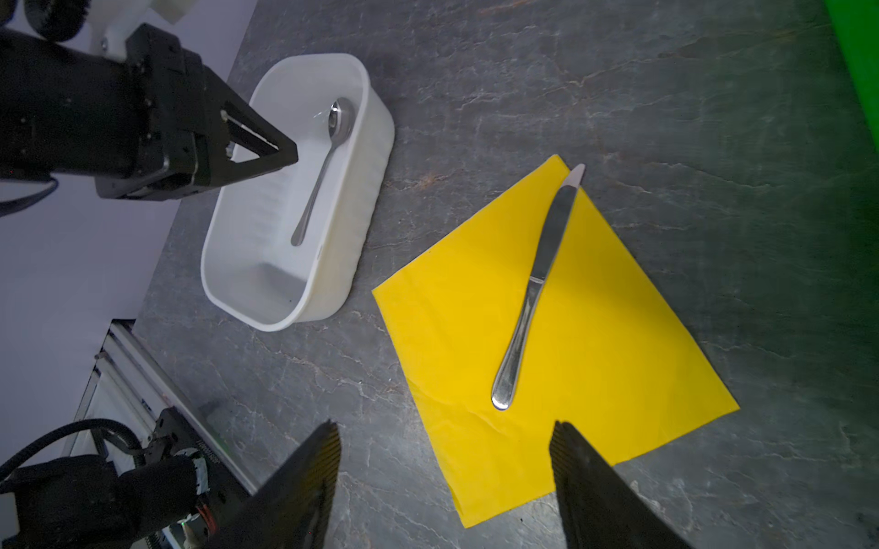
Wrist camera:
(1) The paper napkin at (618, 333), relative to the gripper: left side or right side?
Solution: Right.
(2) Robot, how far are your fingertips from the knife at (537, 280)? Roughly is fine.
Solution: 17 cm.
(3) In the direction the gripper is pointing, how far off is the paper napkin at (618, 333)? Roughly is fine.
Solution: 11 cm.
